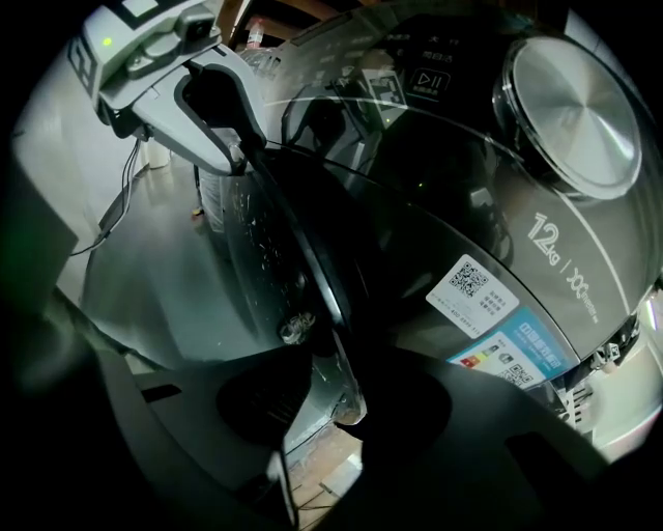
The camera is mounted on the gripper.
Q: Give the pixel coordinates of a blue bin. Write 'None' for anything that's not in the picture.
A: None
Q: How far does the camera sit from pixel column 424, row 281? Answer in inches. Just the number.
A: 3.1
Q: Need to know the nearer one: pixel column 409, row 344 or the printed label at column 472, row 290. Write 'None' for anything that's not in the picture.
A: printed label at column 472, row 290
